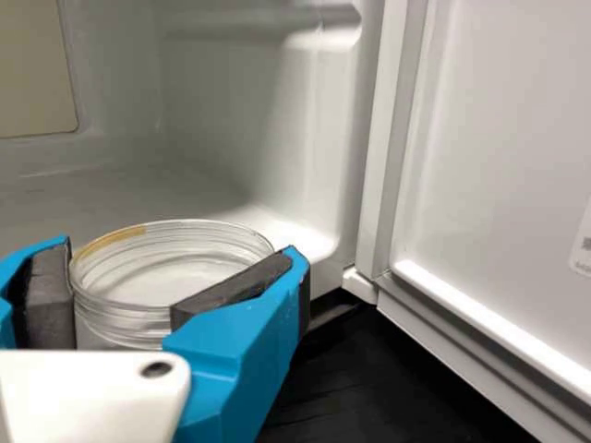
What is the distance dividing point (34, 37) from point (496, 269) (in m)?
0.39

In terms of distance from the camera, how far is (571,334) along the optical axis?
6.33 inches

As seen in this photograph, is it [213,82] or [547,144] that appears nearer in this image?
[547,144]

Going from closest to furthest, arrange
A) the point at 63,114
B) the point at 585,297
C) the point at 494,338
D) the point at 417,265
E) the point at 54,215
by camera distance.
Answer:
the point at 585,297, the point at 494,338, the point at 417,265, the point at 54,215, the point at 63,114

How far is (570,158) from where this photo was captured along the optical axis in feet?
0.49

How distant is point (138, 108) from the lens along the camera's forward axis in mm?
424

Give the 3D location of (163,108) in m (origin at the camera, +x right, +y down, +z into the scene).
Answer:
(-0.133, -0.113, 0.430)

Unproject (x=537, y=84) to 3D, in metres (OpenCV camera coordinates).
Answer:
(0.092, -0.050, 0.156)

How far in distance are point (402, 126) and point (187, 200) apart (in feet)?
0.65

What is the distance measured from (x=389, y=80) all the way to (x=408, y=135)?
0.03 meters

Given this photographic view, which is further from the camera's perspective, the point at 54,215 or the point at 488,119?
the point at 54,215

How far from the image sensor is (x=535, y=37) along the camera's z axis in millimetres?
154

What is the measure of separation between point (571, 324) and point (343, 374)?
5.72 inches

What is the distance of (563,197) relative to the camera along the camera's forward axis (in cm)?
15.4

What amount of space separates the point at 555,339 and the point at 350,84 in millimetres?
158

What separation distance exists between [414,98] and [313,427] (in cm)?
18.4

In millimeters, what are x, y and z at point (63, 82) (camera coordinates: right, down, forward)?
(-207, -122, 377)

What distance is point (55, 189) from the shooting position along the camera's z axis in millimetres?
364

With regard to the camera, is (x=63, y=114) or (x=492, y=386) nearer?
(x=492, y=386)

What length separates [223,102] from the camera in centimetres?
34.5

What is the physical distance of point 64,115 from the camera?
387 millimetres

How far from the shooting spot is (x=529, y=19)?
155 mm

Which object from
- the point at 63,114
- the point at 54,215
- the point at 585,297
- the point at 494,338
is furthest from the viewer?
the point at 63,114
